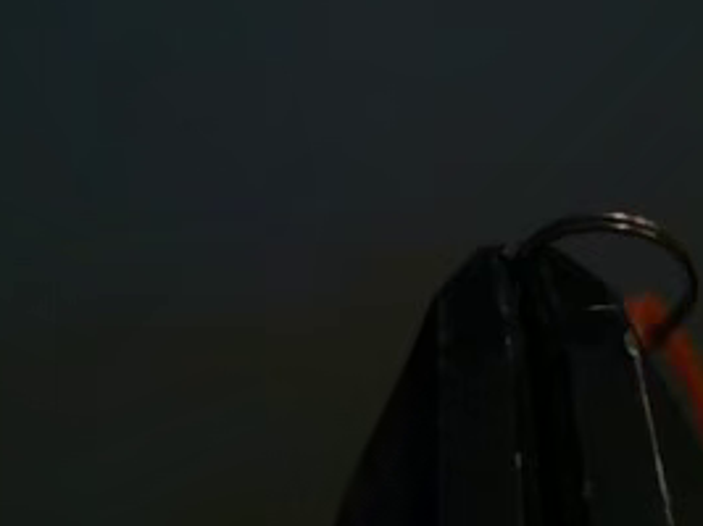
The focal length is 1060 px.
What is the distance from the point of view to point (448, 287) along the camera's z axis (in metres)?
0.099

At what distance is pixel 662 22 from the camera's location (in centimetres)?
33.9

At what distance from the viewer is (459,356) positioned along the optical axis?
89 millimetres

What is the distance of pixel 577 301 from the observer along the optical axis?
0.092 m

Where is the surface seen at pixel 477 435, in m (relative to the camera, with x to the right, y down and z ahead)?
(0.010, 0.013, 0.081)

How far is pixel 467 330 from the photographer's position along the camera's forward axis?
0.301ft

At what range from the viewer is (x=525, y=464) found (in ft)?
0.262

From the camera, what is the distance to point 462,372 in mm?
87

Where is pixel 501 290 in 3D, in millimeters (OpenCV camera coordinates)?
(14, 2, 96)

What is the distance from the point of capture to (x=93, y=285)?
0.333m

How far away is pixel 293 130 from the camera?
0.322m
